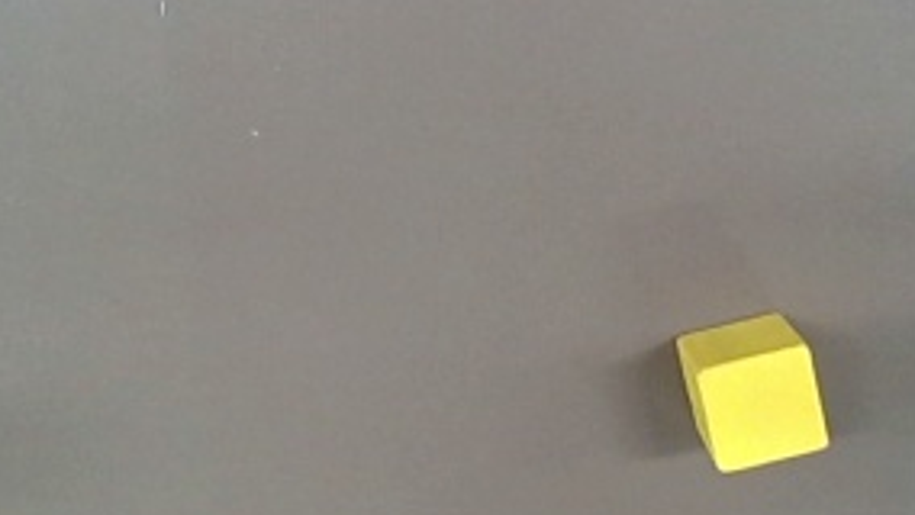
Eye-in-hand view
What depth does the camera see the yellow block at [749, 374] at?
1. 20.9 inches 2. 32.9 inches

1. 20.9 inches

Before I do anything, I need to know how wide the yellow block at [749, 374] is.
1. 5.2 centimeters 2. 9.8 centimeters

1. 5.2 centimeters

